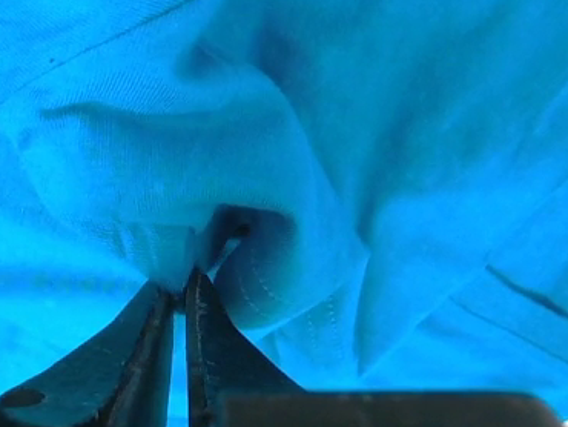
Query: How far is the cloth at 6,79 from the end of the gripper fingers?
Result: ~64 millimeters.
